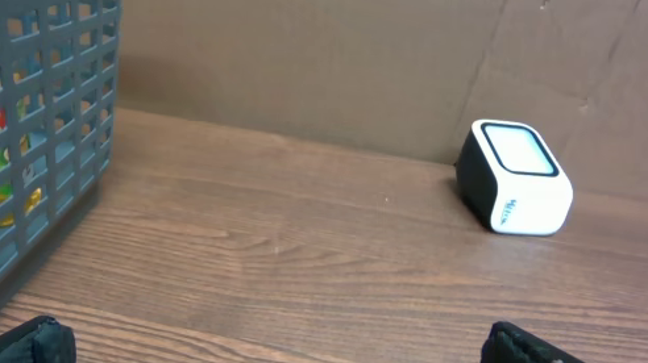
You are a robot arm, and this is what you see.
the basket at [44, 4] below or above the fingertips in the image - Above.
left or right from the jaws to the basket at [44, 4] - Left.
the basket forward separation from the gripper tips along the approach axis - 0.192 m.
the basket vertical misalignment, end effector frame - Up: 0.061 m.
